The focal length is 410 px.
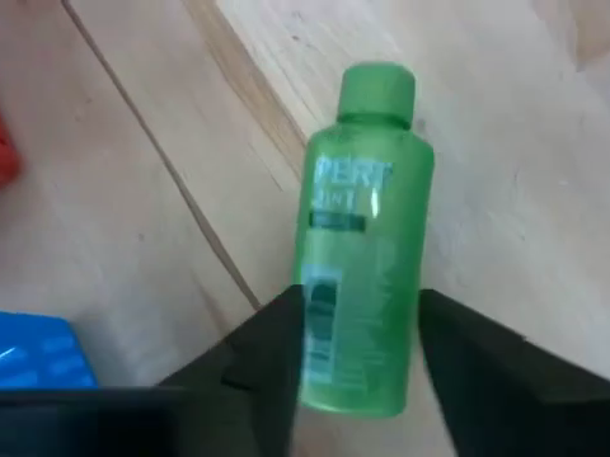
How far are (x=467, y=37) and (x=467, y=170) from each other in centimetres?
4.4

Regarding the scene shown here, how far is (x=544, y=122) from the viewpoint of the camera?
12.3cm

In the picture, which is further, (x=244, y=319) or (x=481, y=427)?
(x=244, y=319)

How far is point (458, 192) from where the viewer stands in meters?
0.124

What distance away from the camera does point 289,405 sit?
0.084 m

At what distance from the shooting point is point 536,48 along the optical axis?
12.6 cm

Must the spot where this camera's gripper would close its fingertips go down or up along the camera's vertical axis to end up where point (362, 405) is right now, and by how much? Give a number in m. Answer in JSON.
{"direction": "down", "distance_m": 0.022}

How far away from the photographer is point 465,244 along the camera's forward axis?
0.399ft

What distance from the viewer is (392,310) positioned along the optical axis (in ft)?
0.324

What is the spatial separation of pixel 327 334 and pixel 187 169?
0.073 metres

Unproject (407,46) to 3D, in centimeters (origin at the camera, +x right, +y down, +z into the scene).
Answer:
(3.3, -5.9, 13.1)

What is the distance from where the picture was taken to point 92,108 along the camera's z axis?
0.468 ft

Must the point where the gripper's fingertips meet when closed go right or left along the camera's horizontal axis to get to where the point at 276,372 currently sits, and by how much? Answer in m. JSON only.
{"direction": "left", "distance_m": 0.020}

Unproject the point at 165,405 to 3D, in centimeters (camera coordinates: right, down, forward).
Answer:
(-1.2, 1.5, 3.6)

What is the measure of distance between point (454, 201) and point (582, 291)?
0.149 ft

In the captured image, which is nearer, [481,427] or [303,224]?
[481,427]

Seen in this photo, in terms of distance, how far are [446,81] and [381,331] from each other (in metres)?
0.082

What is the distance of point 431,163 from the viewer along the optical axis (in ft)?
0.343

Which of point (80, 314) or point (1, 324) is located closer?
point (1, 324)

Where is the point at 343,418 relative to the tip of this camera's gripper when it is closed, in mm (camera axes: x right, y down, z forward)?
(-4, 36, 12)

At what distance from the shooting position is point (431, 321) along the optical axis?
0.093 meters

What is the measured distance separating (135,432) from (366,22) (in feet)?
0.440

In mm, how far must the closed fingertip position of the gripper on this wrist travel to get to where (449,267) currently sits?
32

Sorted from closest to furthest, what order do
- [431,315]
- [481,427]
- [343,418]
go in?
[481,427] → [431,315] → [343,418]

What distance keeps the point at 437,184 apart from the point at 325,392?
0.228ft

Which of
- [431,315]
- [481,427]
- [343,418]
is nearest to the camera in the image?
[481,427]

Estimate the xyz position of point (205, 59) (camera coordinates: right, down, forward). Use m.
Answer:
(-0.033, -0.057, 0.140)
